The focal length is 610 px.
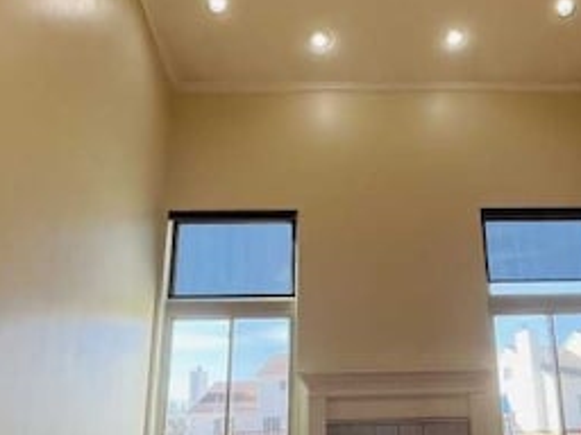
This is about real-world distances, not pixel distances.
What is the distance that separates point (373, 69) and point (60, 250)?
3.26m

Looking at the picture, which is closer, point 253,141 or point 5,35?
point 5,35

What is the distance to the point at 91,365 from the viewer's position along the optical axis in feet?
12.3

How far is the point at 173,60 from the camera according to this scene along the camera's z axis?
221 inches

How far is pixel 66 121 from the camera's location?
352cm

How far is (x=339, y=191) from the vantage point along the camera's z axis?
533cm

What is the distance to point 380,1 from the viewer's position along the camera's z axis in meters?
4.89

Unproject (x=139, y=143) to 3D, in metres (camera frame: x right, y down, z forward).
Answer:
(-1.07, -0.53, 4.82)

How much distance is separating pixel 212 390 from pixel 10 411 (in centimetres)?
229

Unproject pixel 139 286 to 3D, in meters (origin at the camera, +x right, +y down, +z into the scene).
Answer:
(-1.08, 0.54, 4.76)

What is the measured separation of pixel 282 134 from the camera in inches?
220

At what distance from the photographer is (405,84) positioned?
222 inches

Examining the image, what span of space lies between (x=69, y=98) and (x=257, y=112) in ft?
7.61

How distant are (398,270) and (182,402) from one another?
2.04m

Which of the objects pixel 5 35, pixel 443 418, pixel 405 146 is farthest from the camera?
pixel 405 146

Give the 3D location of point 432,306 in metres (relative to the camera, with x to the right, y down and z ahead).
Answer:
(1.20, 0.75, 4.89)

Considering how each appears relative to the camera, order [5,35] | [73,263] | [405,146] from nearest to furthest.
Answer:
1. [5,35]
2. [73,263]
3. [405,146]

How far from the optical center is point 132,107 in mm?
4684

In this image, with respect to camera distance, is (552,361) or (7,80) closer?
(7,80)

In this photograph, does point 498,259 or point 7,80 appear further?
point 498,259

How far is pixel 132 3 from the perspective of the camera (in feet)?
15.9

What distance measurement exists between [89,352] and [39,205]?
103 centimetres

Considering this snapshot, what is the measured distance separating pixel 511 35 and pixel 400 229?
1.91 metres
